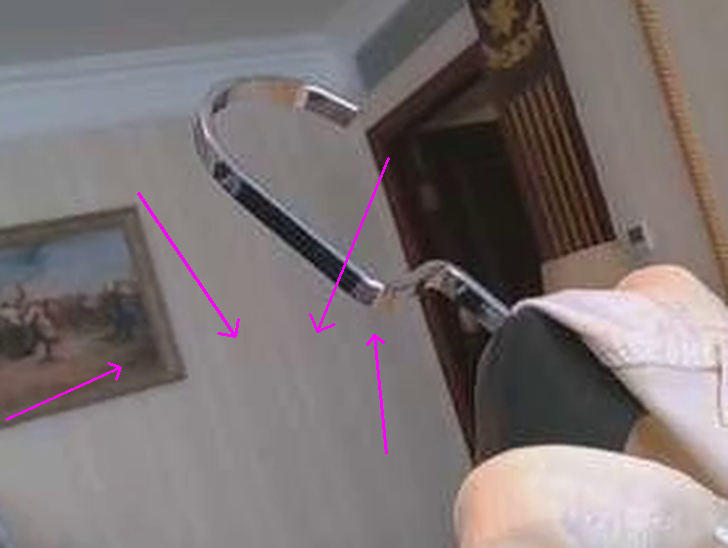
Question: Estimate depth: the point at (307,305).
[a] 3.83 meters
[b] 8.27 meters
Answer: [a] 3.83 meters

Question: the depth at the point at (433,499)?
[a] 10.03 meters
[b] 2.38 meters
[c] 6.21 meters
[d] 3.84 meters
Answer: [d] 3.84 meters

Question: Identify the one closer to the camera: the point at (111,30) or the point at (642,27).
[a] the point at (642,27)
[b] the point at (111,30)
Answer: [a] the point at (642,27)

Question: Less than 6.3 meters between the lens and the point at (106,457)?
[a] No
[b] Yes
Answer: [b] Yes

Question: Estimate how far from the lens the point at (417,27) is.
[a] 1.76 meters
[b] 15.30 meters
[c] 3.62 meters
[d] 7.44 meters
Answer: [c] 3.62 meters

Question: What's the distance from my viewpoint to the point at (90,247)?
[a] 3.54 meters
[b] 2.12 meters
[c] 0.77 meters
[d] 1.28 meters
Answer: [a] 3.54 meters

